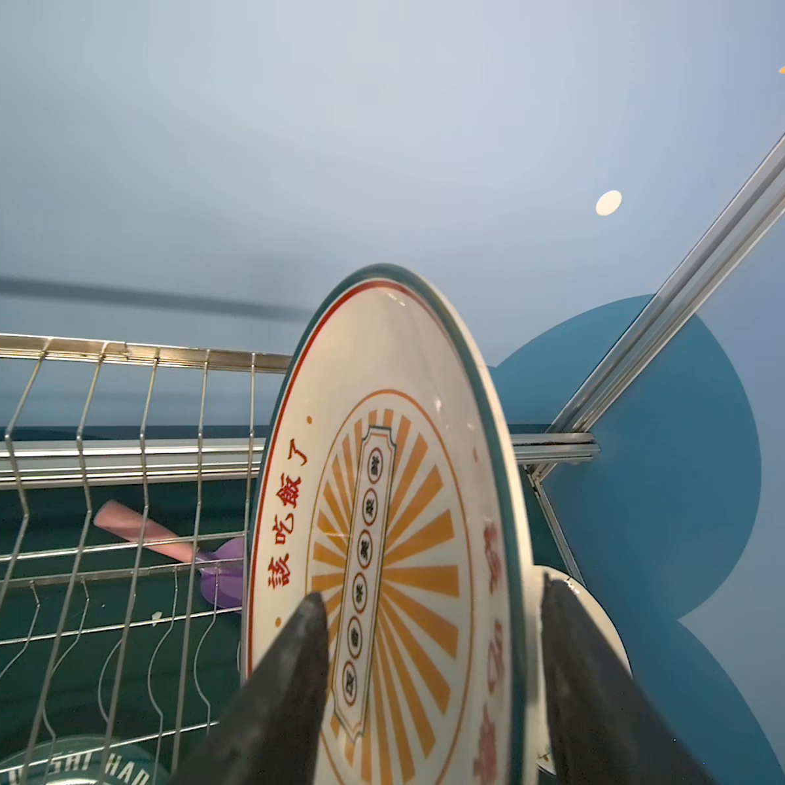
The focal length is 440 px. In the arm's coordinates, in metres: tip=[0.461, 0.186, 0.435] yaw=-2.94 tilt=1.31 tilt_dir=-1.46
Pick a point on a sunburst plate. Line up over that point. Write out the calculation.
Sunburst plate: pixel (390, 489)
Spot straight below the gripper: (345, 707)
Error right in the picture: about 0.001 m
Error up in the picture: about 0.051 m
Picture right, in the arm's axes = (cos(yaw), sin(yaw)) = (cos(-2.94), sin(-2.94)) = (-0.980, -0.200)
Picture up, in the arm's axes = (-sin(yaw), cos(yaw)) = (0.200, -0.980)
Move = error right * picture right + error up * picture up = 0.001 * (-0.980, -0.200) + 0.051 * (0.200, -0.980) = (0.009, -0.050) m
New position = tip + move = (0.461, 0.186) + (0.009, -0.050) = (0.470, 0.136) m
Length of the move = sqrt(0.009^2 + (-0.050)^2) = 0.051 m
Lined up already (within 0.02 m)? 0.051 >= 0.02, so no
